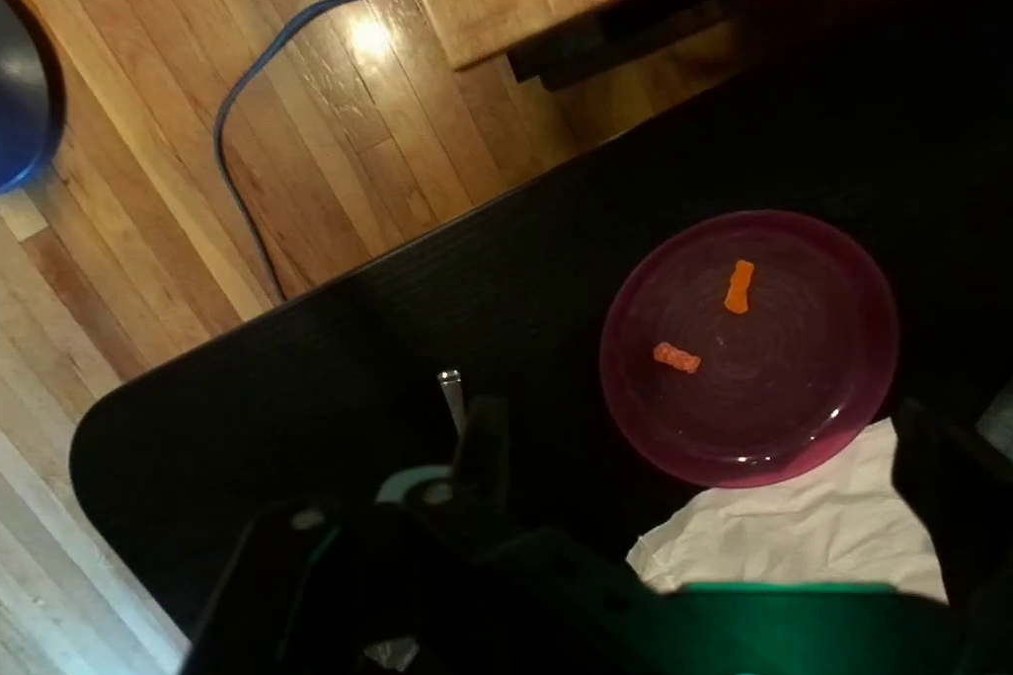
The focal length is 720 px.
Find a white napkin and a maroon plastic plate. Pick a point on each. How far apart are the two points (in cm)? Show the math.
White napkin: pixel (825, 527), depth ≈ 51.3 cm
Maroon plastic plate: pixel (738, 425), depth ≈ 48.7 cm
Offset across the image ≈ 10.1 cm
Depth offset = 51.3 − 48.7 = 2.6 cm
Distance = √(offset across the image² + depth offset²) = √(10.1² + 2.6²) = 10.4 cm
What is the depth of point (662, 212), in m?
0.441
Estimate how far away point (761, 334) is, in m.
0.465
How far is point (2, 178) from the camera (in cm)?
115.5
